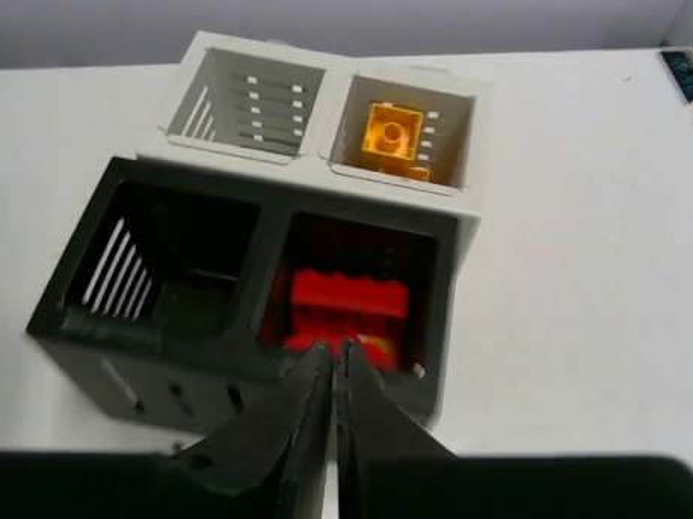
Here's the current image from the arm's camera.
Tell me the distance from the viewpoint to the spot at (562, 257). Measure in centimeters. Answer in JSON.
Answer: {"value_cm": 46}
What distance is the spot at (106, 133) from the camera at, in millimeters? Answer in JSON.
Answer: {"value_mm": 500}
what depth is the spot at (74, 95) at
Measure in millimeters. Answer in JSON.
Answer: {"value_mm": 522}
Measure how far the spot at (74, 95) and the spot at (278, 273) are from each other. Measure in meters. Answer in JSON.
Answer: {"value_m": 0.34}
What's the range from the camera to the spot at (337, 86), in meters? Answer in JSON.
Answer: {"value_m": 0.36}
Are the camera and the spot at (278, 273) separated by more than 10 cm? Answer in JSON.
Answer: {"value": true}
